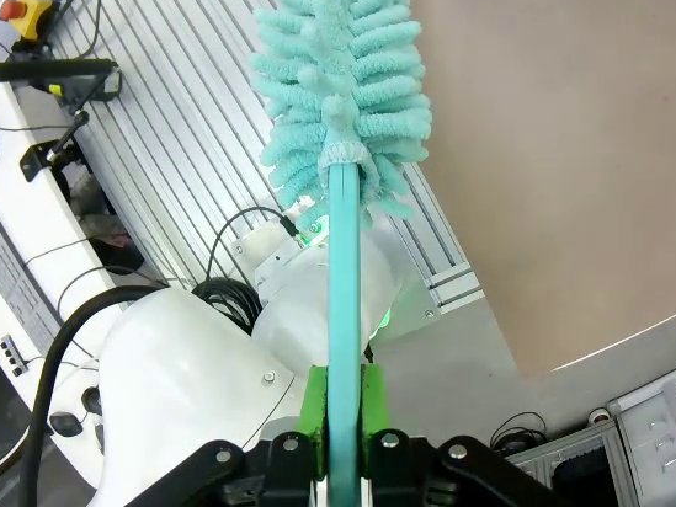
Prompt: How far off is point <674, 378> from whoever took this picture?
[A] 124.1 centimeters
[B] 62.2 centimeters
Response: [A] 124.1 centimeters

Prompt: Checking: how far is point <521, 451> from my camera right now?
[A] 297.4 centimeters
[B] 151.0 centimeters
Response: [B] 151.0 centimeters

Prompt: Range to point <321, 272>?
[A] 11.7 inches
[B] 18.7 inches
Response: [B] 18.7 inches

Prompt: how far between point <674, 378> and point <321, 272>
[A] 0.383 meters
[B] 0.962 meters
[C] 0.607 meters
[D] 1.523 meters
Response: [D] 1.523 meters

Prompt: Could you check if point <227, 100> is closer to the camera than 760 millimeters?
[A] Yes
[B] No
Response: [A] Yes

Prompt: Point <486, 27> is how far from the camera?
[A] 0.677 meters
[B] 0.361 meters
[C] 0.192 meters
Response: [B] 0.361 meters

